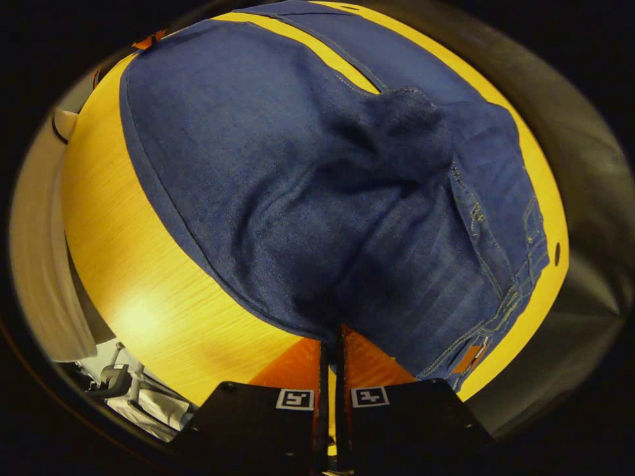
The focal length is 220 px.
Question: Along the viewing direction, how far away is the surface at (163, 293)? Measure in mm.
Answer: I'd say 112 millimetres.

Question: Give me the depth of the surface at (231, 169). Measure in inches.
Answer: It's about 4.7 inches away.

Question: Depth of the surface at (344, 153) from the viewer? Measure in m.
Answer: Roughly 0.129 metres from the viewpoint.

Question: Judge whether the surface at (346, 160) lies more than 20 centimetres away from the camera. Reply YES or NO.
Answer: NO

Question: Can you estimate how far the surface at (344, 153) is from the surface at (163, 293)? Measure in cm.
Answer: Estimated: 16.0 centimetres.

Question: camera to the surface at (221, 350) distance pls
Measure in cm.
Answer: It's roughly 12.0 centimetres from the lens.

